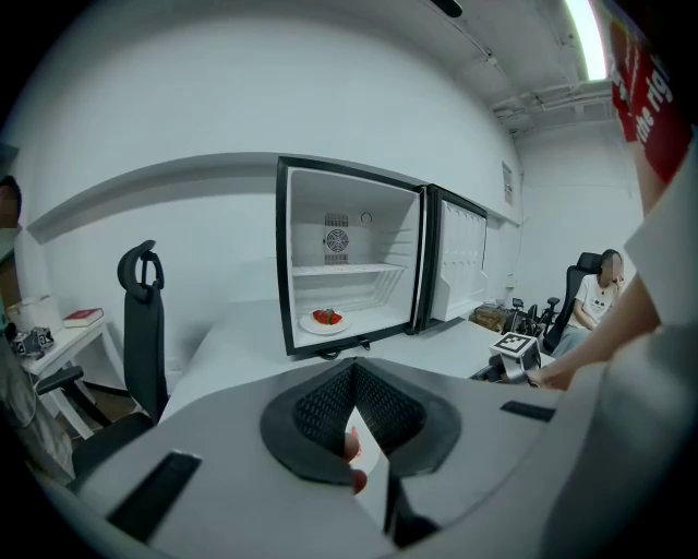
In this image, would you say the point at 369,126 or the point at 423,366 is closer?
the point at 423,366

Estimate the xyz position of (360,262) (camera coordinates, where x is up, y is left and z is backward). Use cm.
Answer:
(6.4, -3.7, -65.2)

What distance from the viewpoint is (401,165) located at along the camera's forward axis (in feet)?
2.810

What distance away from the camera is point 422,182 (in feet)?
3.147

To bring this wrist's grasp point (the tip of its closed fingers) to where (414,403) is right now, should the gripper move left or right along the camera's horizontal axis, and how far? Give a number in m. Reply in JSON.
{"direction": "right", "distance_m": 0.020}

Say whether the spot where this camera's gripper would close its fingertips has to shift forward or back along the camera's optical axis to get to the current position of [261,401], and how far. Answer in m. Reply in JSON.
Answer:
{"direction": "back", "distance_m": 0.053}

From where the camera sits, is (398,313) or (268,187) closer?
(398,313)

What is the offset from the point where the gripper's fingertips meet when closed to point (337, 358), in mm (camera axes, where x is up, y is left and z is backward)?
(-172, 46, -327)

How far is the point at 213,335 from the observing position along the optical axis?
0.484 metres

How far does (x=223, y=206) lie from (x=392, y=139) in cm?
101.8

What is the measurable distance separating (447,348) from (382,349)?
0.211 m

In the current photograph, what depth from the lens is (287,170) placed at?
299 millimetres

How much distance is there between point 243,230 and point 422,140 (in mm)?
1262

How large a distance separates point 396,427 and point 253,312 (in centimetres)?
79.1

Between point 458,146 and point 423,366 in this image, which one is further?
point 458,146

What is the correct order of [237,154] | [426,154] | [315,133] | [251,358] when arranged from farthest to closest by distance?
[426,154] → [315,133] → [237,154] → [251,358]

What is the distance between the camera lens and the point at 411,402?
0.198 feet

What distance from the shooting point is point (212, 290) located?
72.7 cm

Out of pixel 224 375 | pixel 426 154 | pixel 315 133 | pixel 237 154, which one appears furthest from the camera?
pixel 426 154

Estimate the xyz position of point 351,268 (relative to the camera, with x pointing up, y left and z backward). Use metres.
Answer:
(0.033, -0.002, -0.511)

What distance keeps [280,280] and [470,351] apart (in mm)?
579

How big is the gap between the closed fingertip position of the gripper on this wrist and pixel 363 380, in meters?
0.020

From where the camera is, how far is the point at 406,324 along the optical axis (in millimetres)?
543

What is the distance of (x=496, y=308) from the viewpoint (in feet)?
5.216

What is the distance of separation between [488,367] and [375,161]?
991mm

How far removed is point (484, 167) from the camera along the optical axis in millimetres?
1233

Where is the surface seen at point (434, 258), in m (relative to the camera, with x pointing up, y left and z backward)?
(0.061, -0.248, -0.457)
